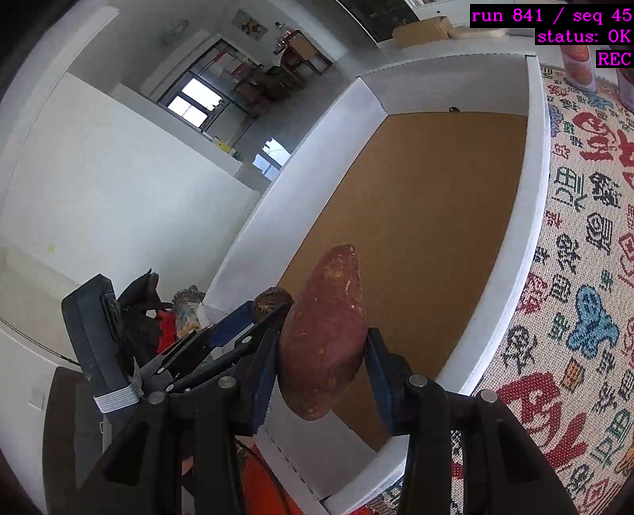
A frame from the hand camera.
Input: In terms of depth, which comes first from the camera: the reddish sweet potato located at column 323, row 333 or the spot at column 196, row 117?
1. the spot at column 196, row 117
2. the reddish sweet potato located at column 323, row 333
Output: 2
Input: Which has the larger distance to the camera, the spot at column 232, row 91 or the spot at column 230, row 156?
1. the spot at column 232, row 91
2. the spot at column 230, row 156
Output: 1
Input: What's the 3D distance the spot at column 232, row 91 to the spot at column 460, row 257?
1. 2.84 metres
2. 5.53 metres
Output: 2
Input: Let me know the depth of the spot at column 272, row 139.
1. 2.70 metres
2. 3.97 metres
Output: 1
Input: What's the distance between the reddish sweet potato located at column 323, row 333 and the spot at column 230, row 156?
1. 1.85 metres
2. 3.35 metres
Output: 2
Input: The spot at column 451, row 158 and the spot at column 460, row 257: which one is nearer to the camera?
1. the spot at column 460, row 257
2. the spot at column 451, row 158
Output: 1
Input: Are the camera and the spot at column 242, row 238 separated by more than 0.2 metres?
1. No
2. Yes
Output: 2
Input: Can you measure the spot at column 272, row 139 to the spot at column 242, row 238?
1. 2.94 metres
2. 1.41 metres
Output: 1
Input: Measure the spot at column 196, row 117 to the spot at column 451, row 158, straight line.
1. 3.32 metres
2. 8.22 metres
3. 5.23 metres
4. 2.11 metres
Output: 3
